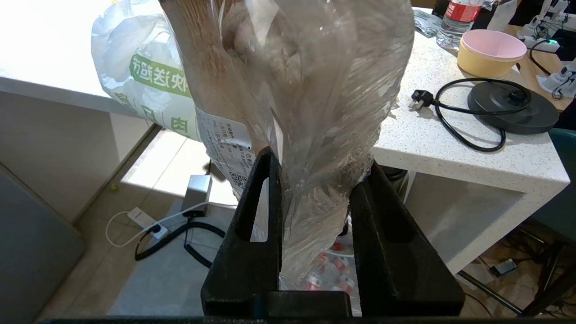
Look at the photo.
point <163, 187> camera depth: 1371 millimeters
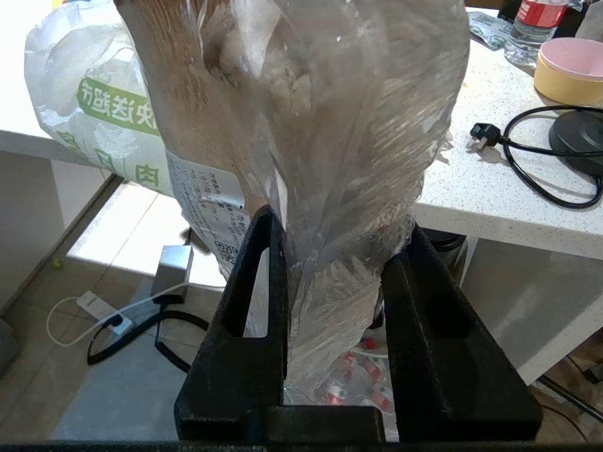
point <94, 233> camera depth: 1452 millimeters
